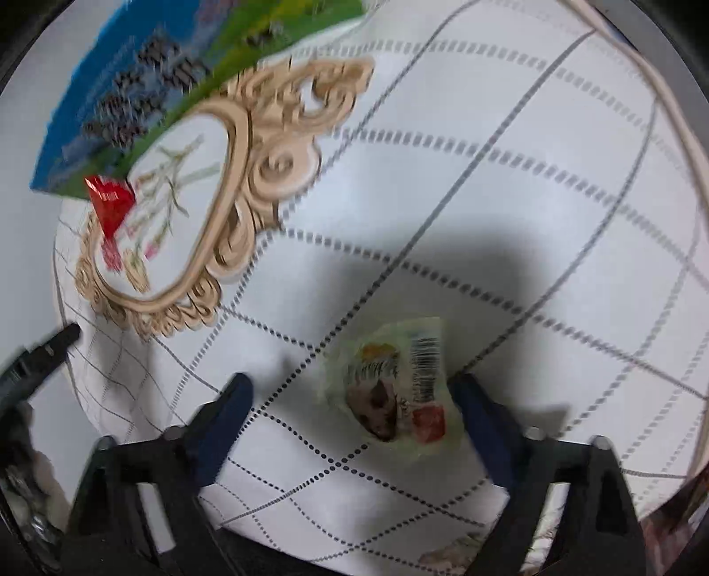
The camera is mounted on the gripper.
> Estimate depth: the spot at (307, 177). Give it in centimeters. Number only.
13
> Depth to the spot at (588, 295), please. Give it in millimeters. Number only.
83
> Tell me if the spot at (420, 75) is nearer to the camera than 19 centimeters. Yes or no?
yes
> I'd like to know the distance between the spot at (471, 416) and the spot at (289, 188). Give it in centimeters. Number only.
14
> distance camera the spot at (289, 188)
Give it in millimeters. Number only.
138
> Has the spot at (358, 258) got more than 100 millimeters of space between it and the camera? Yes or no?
yes
